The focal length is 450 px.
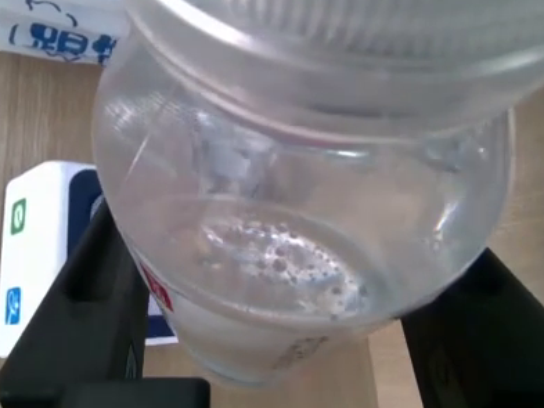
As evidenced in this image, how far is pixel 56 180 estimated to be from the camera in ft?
0.701

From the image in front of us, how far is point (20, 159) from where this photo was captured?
25.6cm

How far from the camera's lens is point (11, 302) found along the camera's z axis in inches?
8.36

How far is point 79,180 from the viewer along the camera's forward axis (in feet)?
0.726

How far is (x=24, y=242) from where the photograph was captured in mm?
211

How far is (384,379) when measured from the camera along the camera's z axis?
0.431 m

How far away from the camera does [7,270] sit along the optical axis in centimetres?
21.7

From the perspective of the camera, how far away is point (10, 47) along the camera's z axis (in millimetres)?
241

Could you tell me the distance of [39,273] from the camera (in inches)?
7.92
